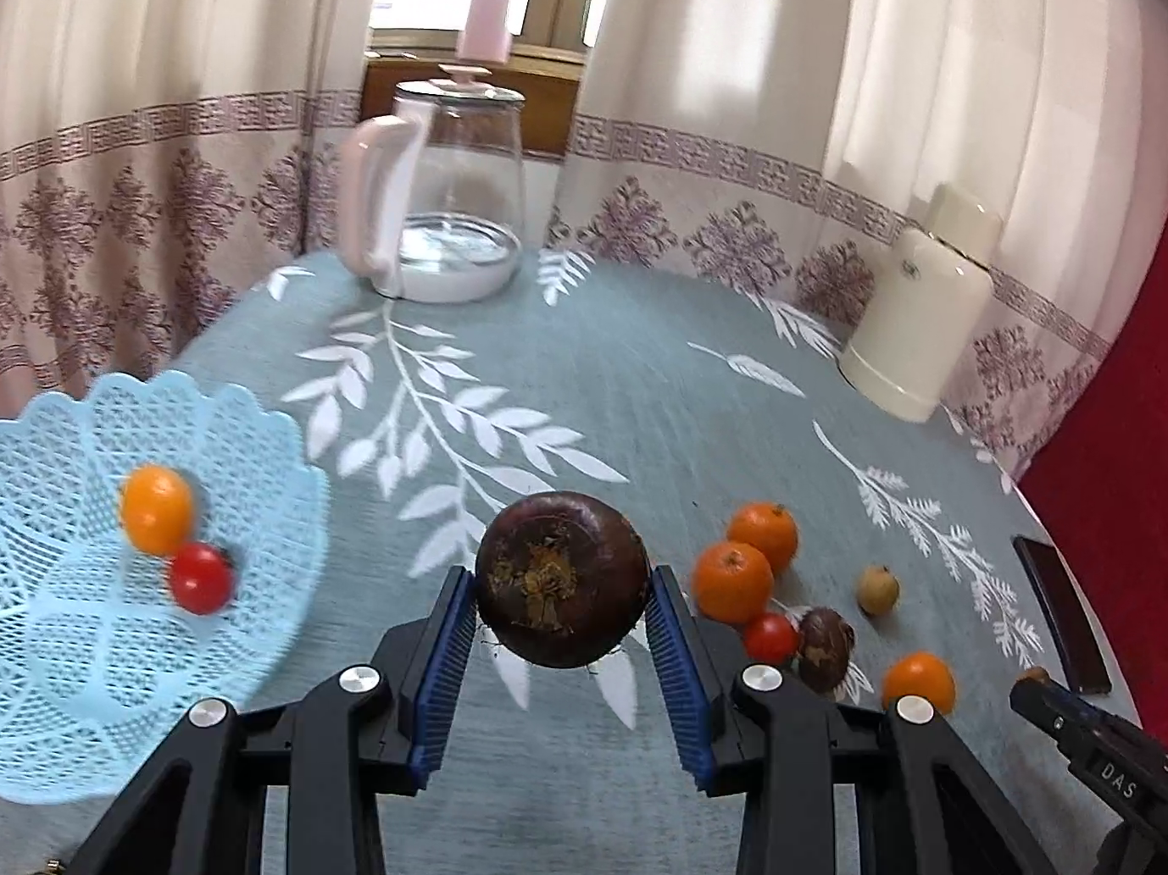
Judging by the image, how wide do you think the large dark purple fruit at (560, 578) is, in centimeters? Answer: 4.0
How far is it from the orange fruit at (919, 680) over to the tan fruit at (878, 589), in centimeters? Answer: 6.6
Tell me the distance between the large dark purple fruit at (560, 578) and the red tomato at (200, 578). Measure in centimeters. Answer: 15.2
For the red tomato and the small dark fruit at (825, 648), whose distance to the camera is larger? Answer: small dark fruit
Find the depth of the orange fruit at (919, 680). Measure in centimeters. Answer: 18.5
